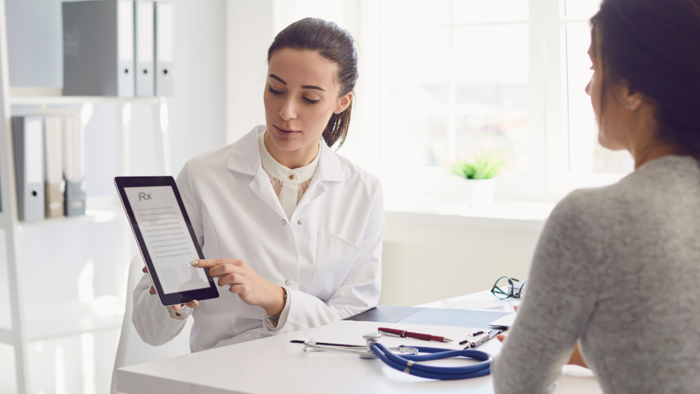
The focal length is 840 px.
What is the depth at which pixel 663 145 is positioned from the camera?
983 millimetres

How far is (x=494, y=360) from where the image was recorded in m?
1.05

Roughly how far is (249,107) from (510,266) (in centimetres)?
137

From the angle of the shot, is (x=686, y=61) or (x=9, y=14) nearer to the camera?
(x=686, y=61)

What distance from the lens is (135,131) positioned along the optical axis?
3.42 metres

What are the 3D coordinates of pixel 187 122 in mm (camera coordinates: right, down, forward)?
(-700, -321, 3610)

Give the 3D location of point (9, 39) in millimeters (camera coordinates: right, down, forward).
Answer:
(-1219, -563, 2992)

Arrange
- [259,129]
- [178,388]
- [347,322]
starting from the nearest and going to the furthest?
[178,388] → [347,322] → [259,129]

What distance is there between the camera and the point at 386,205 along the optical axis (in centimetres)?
343

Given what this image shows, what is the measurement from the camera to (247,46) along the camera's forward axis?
363cm

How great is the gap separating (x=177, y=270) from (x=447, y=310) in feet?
1.93

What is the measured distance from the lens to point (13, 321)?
2.67 m

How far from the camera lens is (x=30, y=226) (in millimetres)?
2934

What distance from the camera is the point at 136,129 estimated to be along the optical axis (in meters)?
3.43

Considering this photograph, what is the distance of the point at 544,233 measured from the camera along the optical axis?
954 mm

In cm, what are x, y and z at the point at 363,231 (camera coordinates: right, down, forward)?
(3, 8, 197)

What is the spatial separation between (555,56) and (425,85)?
611 mm

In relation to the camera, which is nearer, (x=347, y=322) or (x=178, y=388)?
(x=178, y=388)

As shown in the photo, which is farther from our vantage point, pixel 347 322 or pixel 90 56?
pixel 90 56

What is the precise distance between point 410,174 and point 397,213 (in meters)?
0.45

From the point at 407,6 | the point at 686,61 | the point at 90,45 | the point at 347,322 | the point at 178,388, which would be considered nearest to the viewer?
the point at 686,61

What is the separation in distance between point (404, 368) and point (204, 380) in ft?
0.96

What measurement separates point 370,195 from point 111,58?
130cm
